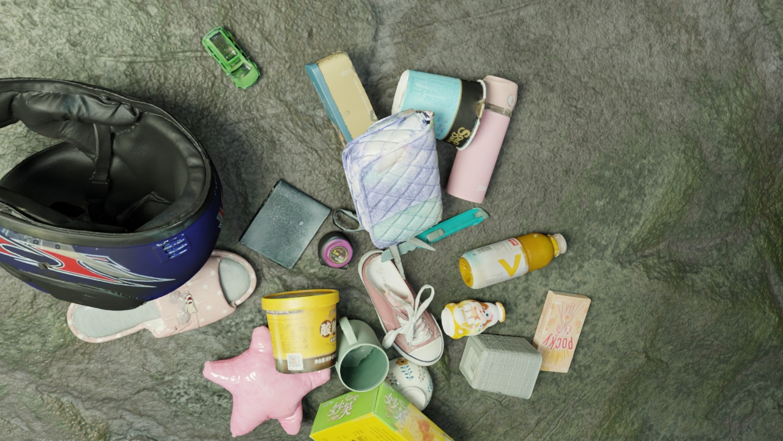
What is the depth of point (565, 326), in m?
1.065
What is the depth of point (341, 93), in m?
0.794
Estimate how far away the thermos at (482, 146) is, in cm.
91.6
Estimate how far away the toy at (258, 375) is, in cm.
90.9
